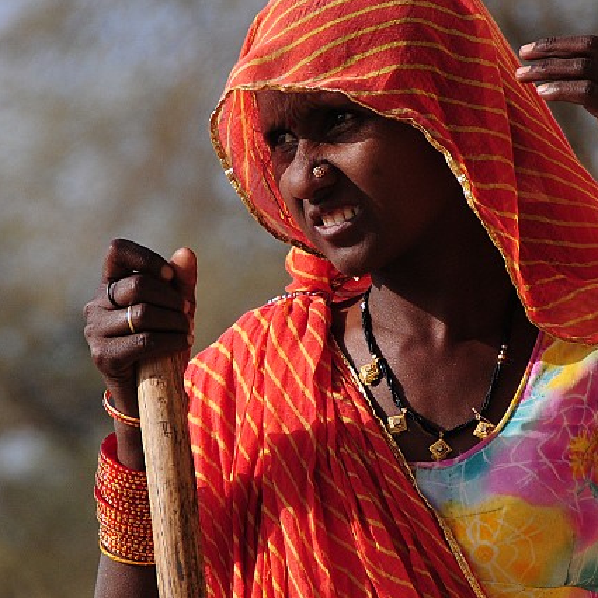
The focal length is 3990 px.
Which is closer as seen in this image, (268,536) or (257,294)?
(268,536)

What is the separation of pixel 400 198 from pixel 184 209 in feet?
92.0

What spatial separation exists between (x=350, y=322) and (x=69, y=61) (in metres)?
30.2

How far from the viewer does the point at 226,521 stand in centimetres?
569

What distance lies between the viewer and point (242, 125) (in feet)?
19.1

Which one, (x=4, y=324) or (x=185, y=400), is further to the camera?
(x=4, y=324)

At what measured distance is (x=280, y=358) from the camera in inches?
232

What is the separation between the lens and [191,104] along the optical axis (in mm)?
33964

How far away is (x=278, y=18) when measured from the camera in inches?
216

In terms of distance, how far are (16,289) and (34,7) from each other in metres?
2.73

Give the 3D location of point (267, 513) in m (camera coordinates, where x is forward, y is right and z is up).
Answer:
(5.64, -0.04, -0.30)

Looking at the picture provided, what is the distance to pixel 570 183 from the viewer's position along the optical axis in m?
5.60

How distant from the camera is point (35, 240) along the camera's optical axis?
36.4 meters

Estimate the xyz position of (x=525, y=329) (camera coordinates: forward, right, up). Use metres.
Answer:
(5.75, 0.33, -0.04)

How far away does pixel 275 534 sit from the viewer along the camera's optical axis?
220 inches

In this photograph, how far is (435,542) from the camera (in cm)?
548

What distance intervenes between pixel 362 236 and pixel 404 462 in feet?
1.22

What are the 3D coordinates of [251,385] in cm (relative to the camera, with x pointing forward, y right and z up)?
(586, -7, -13)

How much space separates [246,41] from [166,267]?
58 cm

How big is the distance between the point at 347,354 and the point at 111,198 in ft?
95.1

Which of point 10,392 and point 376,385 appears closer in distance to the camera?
point 376,385
